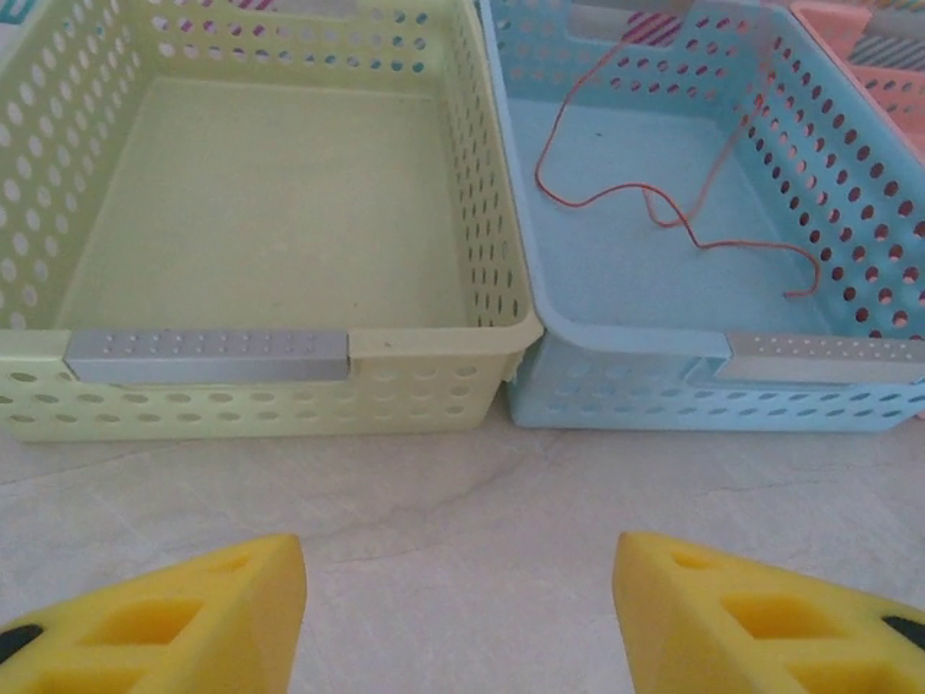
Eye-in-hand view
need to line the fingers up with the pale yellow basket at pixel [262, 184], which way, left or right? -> left
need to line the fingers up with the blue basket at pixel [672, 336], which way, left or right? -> right
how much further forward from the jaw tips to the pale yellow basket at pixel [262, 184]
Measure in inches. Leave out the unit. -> 10.5
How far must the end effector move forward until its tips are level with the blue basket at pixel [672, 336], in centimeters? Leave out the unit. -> 10.1
